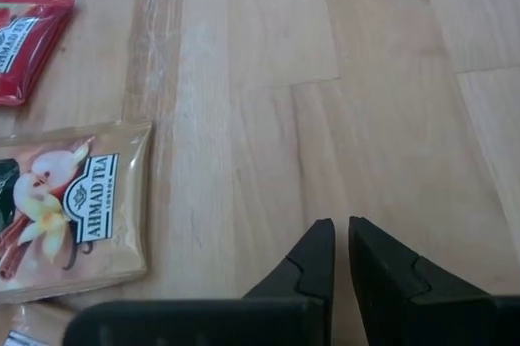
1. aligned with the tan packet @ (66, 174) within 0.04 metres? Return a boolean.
false
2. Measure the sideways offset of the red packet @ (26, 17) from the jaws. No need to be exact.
left 0.14 metres
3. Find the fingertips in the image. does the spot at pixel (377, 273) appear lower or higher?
lower
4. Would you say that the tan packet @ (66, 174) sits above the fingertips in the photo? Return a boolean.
true
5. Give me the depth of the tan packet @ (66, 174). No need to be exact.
roughly 0.12 metres
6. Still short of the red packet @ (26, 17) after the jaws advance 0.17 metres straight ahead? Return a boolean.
false
